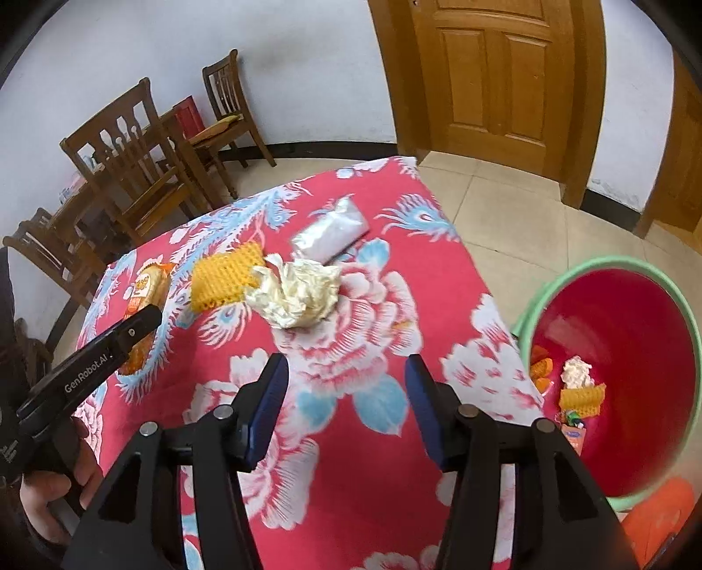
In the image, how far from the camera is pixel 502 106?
0.932m

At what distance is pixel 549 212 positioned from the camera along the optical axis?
927mm

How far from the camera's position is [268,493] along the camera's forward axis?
12.9cm

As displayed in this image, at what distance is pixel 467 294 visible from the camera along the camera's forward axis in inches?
7.33

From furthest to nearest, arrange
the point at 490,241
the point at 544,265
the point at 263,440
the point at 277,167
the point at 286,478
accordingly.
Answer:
the point at 277,167
the point at 490,241
the point at 544,265
the point at 286,478
the point at 263,440

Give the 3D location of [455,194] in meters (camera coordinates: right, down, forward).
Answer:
(0.486, -0.441, 1.111)

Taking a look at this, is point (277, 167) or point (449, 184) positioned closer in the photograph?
point (449, 184)

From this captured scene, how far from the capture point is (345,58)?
0.960 meters

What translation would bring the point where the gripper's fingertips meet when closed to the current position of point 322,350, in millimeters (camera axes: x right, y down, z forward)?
(-20, 5, 56)

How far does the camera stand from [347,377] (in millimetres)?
170

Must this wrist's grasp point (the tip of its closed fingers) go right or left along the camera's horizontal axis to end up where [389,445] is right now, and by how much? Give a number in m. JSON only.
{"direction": "right", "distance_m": 0.023}

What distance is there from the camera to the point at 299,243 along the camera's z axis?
21.4 centimetres

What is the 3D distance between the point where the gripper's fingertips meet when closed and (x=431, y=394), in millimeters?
51

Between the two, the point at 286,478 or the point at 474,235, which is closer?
the point at 286,478

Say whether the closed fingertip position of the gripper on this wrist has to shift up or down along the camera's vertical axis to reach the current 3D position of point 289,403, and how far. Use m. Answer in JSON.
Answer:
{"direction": "down", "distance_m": 0.039}

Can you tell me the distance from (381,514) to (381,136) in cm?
152.5

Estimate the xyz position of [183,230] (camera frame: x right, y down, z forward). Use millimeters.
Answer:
(-254, -92, 351)

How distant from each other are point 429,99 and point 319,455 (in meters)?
1.550

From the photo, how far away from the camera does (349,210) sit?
9.01 inches

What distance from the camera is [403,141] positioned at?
47.82 inches

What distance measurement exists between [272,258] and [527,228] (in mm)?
1083

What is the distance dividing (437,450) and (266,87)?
73.98 inches

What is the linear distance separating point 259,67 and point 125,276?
159.6cm

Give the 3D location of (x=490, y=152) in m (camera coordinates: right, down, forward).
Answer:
(0.756, -0.739, 1.160)

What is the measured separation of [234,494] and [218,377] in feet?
0.537

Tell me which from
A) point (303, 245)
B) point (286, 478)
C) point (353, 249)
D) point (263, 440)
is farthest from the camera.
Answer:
point (353, 249)

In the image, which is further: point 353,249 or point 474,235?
point 474,235
